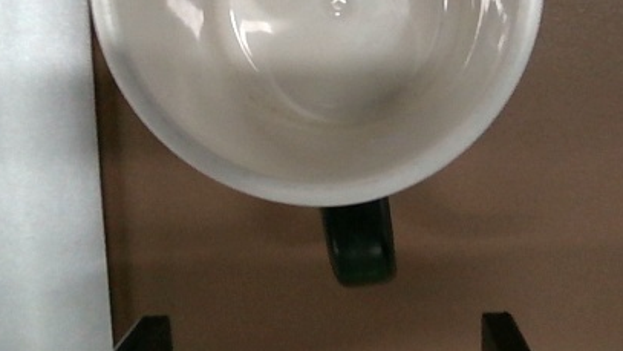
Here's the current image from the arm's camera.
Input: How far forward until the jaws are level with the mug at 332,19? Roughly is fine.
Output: 0.05 m
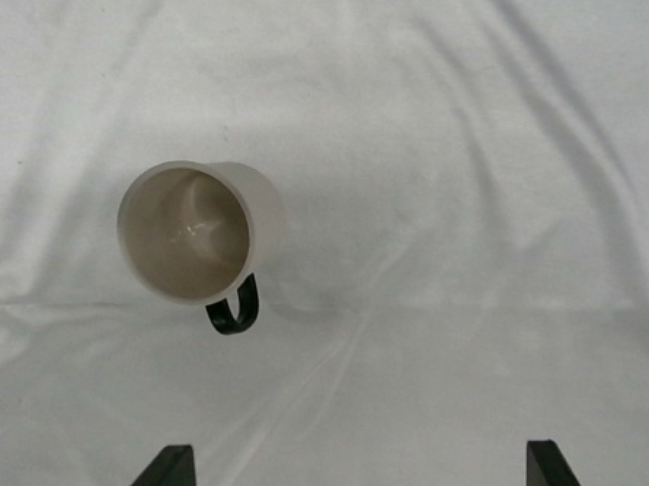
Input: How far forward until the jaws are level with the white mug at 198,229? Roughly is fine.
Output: 0.28 m
